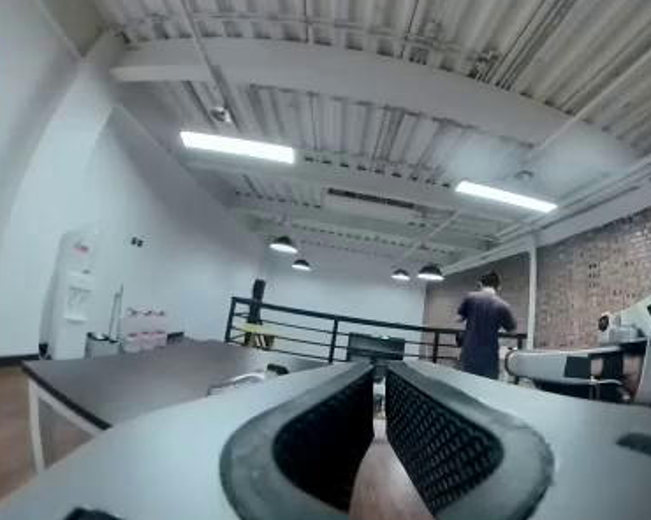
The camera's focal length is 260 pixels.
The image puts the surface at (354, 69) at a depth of 1.71 meters.
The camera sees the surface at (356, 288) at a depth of 5.83 meters.
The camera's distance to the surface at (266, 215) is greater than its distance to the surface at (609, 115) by 4.88 meters.
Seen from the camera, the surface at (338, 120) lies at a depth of 2.68 meters.
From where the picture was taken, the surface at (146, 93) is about 2.58 meters away.
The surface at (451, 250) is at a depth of 5.53 meters.
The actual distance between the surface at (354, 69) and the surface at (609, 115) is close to 2.40 meters.
